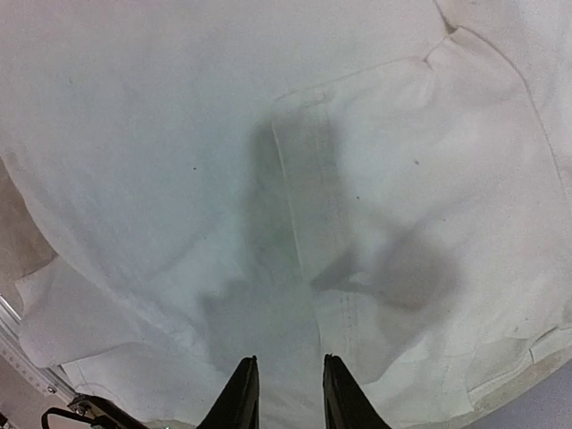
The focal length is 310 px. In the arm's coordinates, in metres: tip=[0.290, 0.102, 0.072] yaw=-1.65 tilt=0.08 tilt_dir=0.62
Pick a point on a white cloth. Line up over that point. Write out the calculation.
White cloth: at (126, 96)
Where the gripper would land: (295, 274)
Offset right in the image ≈ -0.077 m
Offset up in the image ≈ 0.091 m
Image right, in the arm's axes = (cos(yaw), sin(yaw)) = (cos(-1.65), sin(-1.65)) = (-0.079, -0.997)
Image up, in the arm's axes = (-sin(yaw), cos(yaw)) = (0.997, -0.079)
Move = offset right · image right + offset up · image up = -0.077 · (-0.079, -0.997) + 0.091 · (0.997, -0.079) = (0.097, 0.070) m
Target = tip + move = (0.290, 0.102) + (0.097, 0.070) = (0.387, 0.172) m
Length of the move = √(0.097² + 0.070²) = 0.120 m
Already lined up (within 0.02 m)? 0.120 ≥ 0.02, so no
